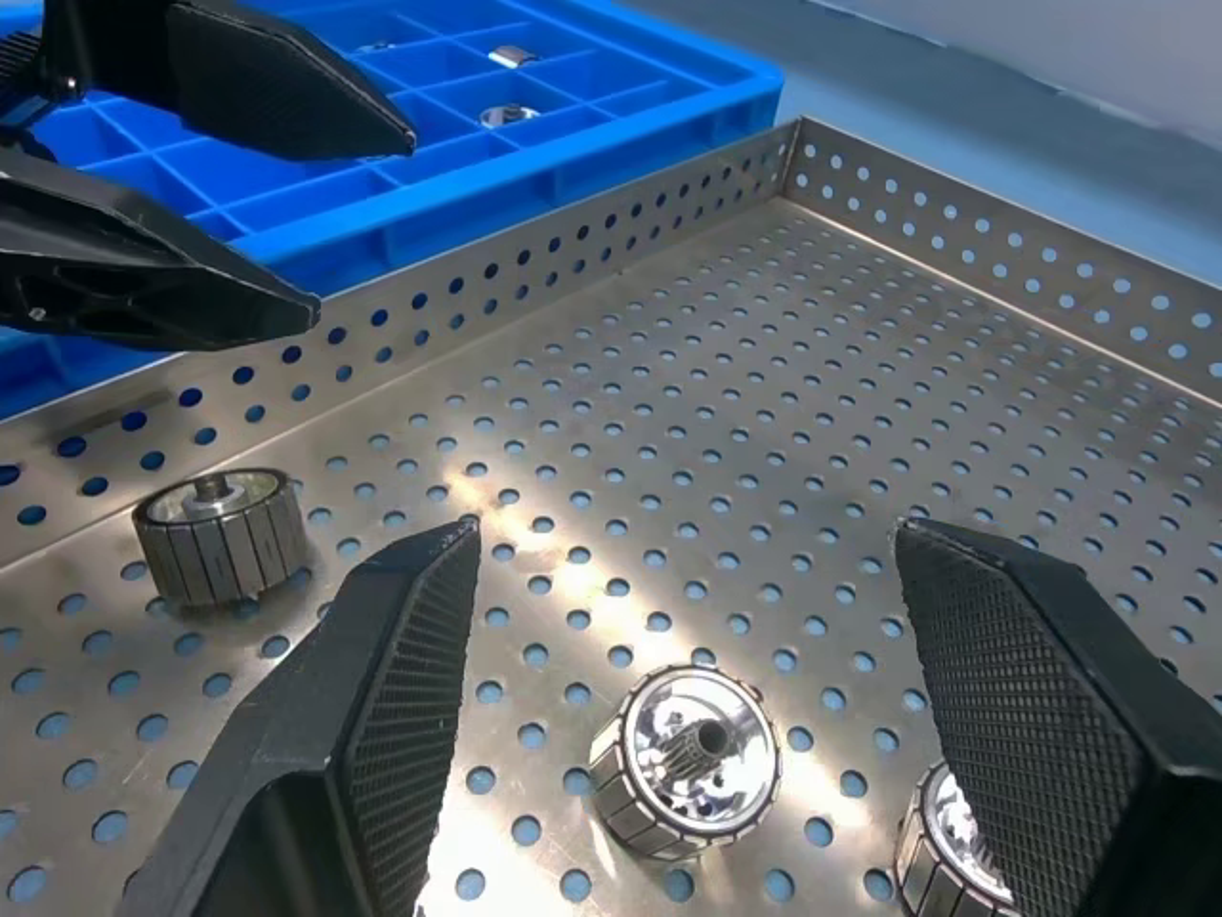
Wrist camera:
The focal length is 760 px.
- What width must the gripper clear to close on the roller at (684, 759)? Roughly is fine.
- 46 mm
- What's the range from the camera to the roller at (684, 759)? Roughly is fine.
- 161 mm
